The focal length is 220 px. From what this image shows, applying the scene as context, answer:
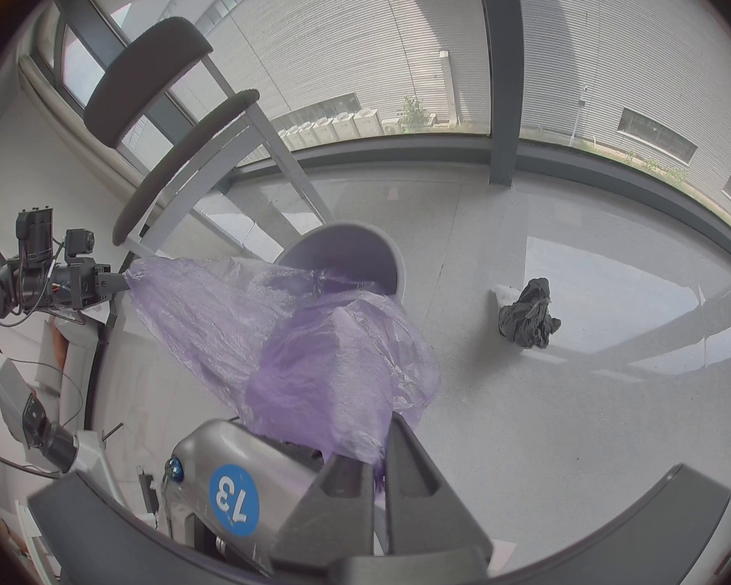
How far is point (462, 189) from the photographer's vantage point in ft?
1.80

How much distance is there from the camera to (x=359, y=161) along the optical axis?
2.506 ft

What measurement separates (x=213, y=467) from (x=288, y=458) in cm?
11.3

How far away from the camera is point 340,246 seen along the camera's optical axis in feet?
1.15

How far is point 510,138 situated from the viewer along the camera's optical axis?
15.17 inches

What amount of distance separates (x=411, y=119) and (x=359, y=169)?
26.0cm

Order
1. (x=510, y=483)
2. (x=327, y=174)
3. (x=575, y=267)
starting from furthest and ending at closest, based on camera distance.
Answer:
(x=327, y=174) > (x=575, y=267) > (x=510, y=483)

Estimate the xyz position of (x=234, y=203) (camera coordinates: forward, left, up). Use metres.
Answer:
(1.059, 0.717, 0.488)

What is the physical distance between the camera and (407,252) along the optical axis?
0.53 m

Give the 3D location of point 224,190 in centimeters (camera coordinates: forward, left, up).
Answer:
(115.4, 87.3, 63.3)

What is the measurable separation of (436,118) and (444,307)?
0.58 metres

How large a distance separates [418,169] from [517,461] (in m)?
0.80

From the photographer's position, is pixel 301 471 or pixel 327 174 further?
pixel 327 174

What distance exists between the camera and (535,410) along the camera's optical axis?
0.972 ft

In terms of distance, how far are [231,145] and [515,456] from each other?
2.398 feet

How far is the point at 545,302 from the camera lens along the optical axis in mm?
242

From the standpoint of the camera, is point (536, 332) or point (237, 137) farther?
point (237, 137)

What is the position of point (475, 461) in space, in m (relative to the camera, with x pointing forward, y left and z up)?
(0.299, -0.195, -0.302)

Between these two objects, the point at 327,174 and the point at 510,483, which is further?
the point at 327,174

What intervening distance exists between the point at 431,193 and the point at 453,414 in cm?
55.9

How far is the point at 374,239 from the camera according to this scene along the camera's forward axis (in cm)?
29.2

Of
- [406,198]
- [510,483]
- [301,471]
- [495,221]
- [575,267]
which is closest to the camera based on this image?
[301,471]

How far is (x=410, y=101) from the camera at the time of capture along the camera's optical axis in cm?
53.4
